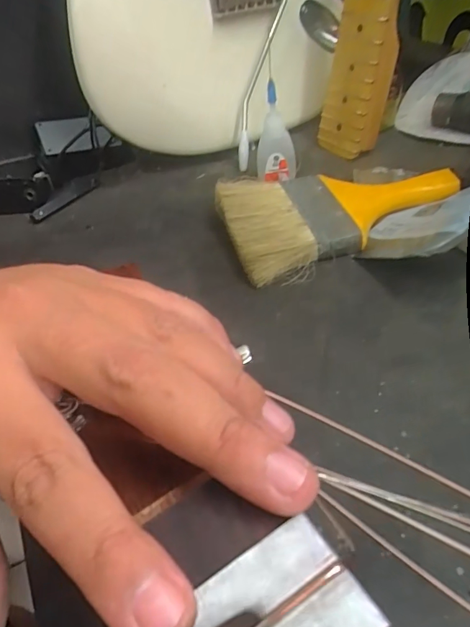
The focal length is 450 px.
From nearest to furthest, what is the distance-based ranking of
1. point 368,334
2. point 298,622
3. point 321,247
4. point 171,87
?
point 298,622
point 368,334
point 321,247
point 171,87

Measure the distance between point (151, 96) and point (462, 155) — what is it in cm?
30.9

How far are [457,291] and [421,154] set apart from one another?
0.209 m

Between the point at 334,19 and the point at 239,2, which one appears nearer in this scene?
the point at 239,2

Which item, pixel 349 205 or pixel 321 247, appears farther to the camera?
pixel 349 205

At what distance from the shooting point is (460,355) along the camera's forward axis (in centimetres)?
26.0

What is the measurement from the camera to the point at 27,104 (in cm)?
45.3

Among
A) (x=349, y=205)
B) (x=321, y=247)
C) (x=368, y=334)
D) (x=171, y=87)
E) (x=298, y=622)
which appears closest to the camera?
(x=298, y=622)

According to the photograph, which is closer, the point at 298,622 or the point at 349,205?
the point at 298,622

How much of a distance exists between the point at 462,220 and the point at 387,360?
0.106m

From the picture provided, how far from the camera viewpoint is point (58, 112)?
46.2 centimetres

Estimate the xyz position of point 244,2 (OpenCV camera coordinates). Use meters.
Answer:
(0.009, -0.275, 0.399)

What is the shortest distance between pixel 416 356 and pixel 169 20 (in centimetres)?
35.0

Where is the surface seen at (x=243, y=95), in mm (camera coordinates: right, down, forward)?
(9, -216, 446)

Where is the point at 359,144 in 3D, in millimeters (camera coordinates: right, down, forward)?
(118, -160, 425)

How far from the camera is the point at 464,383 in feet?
0.805

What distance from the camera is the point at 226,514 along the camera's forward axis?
104mm

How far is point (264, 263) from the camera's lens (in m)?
0.319

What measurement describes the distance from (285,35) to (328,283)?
0.899 ft

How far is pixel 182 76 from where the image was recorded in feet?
1.415

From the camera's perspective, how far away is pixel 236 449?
10.2 cm

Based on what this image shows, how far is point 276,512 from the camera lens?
0.101m

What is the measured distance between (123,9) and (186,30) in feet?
0.183
